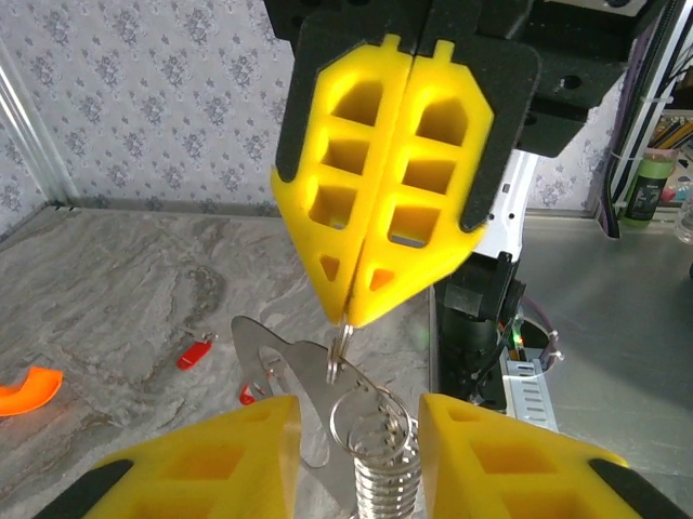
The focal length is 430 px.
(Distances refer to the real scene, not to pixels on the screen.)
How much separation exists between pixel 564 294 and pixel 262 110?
21.55 inches

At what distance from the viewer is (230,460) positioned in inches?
2.81

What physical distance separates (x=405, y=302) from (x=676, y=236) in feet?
1.531

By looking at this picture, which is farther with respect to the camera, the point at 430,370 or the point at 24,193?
the point at 24,193

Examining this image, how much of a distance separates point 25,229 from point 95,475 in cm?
87.2

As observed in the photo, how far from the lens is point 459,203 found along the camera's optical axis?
93 mm

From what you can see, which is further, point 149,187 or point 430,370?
point 149,187

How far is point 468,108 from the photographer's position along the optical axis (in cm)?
9.0

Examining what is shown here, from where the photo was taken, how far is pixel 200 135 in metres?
0.751

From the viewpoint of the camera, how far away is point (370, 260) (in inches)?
3.84

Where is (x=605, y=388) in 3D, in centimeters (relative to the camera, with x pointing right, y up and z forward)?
(28.1, -14.2, 46.6)

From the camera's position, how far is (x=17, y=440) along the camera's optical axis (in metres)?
0.436

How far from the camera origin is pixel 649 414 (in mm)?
440

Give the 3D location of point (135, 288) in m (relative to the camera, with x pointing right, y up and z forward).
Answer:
(-0.313, -0.041, 0.613)

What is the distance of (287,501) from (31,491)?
464mm

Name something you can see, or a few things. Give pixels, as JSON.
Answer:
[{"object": "thin silver keyring", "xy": [381, 476]}]

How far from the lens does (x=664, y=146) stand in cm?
65.7
